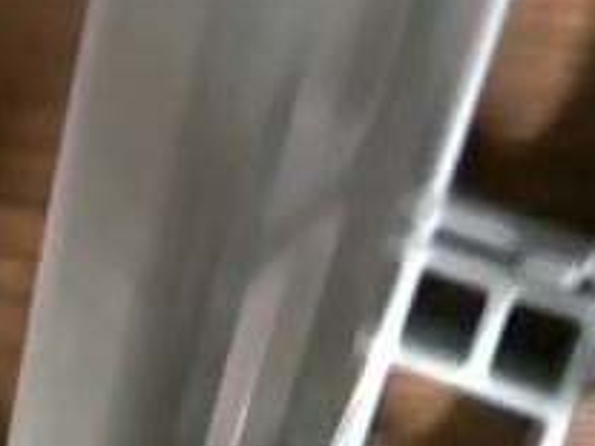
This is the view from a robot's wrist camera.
The picture puts the surface at [469, 424] at a depth of 15.5cm.
The depth of the surface at [527, 191] is 14.3cm.
The range from the camera to the surface at [498, 438] is 15.5cm.
Looking at the surface at [18, 202] and the surface at [524, 225], the one further back is the surface at [18, 202].
The estimated depth of the surface at [44, 4] from the camera is 16.1cm.
As the crow flies, the surface at [524, 225] to the surface at [498, 438] is 3.7cm.
